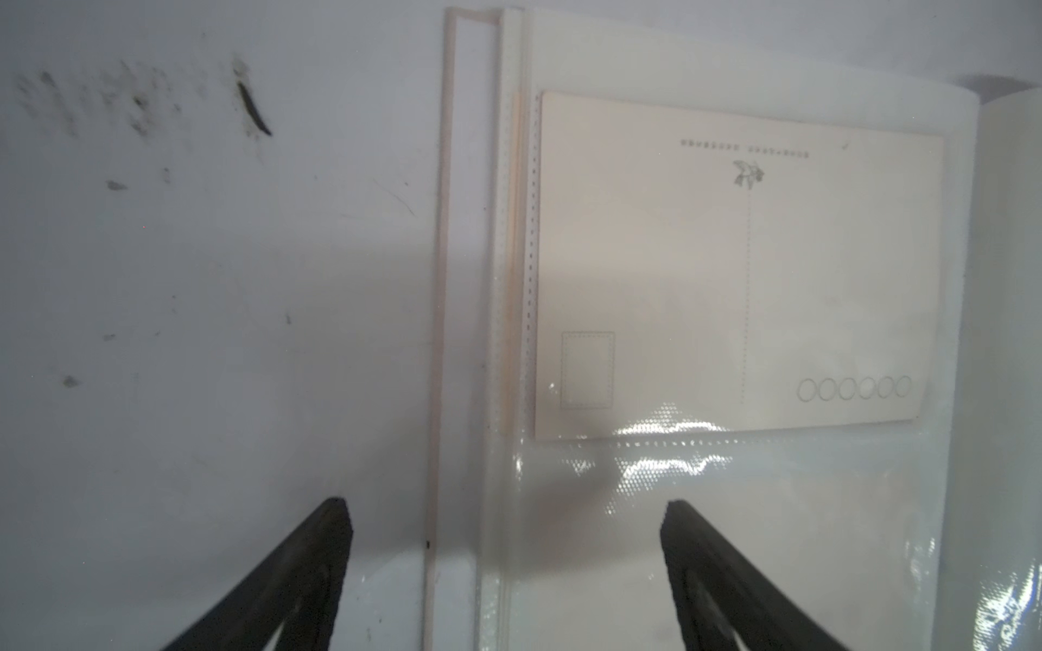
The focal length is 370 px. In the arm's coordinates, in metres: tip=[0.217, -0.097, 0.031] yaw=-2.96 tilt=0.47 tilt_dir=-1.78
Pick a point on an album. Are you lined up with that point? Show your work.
Album: pixel (790, 479)
Spot straight below the gripper: (504, 485)
Error right in the picture ≈ 0.097 m
Error up in the picture ≈ -0.003 m
Picture right, in the arm's axes = (cos(yaw), sin(yaw)) = (cos(-2.96), sin(-2.96)) = (-0.984, -0.181)
Picture up, in the arm's axes = (-sin(yaw), cos(yaw)) = (0.181, -0.984)
Move = error right * picture right + error up * picture up = 0.097 * (-0.984, -0.181) + (-0.003) * (0.181, -0.984) = (-0.096, -0.015) m
New position = tip + move = (0.217, -0.097) + (-0.096, -0.015) = (0.121, -0.112) m
Length of the move = sqrt((-0.096)^2 + (-0.015)^2) = 0.097 m
Lined up (within 0.02 m)? 0.097 >= 0.02, so no
